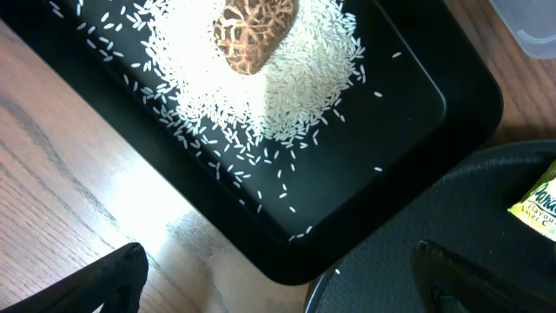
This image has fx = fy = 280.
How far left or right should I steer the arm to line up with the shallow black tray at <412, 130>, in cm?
10.0 centimeters right
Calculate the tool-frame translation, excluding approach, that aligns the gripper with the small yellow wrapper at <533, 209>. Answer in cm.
19.8 centimeters right, then 6.0 centimeters down
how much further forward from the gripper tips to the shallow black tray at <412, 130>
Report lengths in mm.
128 millimeters
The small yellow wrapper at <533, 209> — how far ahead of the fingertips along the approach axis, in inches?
4.2 inches
